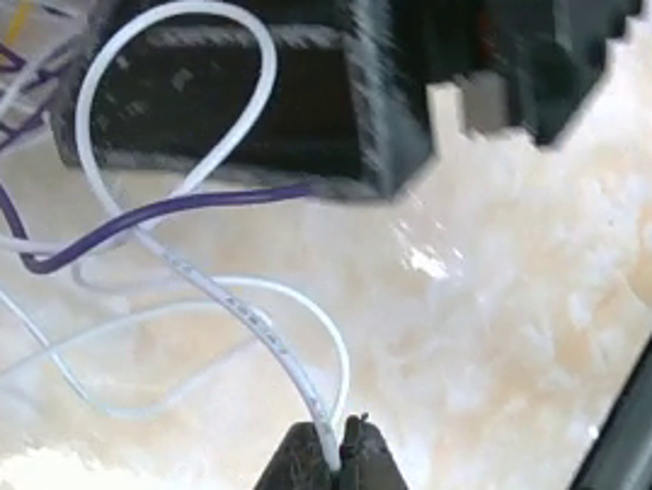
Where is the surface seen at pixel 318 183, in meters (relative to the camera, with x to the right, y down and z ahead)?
(-0.001, -0.009, 0.145)

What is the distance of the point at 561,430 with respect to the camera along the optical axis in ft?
1.016

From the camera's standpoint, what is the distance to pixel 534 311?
11.97 inches

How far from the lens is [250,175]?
15.6 centimetres

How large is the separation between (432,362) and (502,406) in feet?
0.098

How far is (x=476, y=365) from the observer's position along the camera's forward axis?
29.7 cm

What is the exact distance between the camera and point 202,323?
0.263m

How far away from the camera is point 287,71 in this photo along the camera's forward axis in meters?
0.148

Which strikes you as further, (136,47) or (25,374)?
(25,374)

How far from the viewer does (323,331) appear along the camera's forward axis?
27.6cm

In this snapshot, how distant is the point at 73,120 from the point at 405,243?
0.429ft

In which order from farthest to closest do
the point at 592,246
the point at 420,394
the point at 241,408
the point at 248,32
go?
the point at 592,246, the point at 420,394, the point at 241,408, the point at 248,32

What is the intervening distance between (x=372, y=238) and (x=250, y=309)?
43 mm

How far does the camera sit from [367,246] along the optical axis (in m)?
0.282

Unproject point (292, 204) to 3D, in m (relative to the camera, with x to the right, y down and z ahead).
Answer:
(-0.010, -0.011, 0.273)

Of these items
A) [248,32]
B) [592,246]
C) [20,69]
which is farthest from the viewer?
[592,246]

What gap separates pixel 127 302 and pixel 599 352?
0.520 feet

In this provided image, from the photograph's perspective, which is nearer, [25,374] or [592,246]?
[25,374]

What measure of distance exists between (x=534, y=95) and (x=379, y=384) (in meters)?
0.165

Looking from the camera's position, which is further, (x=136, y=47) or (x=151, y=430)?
(x=151, y=430)

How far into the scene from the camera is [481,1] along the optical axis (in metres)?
0.135

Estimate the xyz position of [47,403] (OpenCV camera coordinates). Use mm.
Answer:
(-74, 42, 247)

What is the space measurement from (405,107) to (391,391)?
0.533 ft
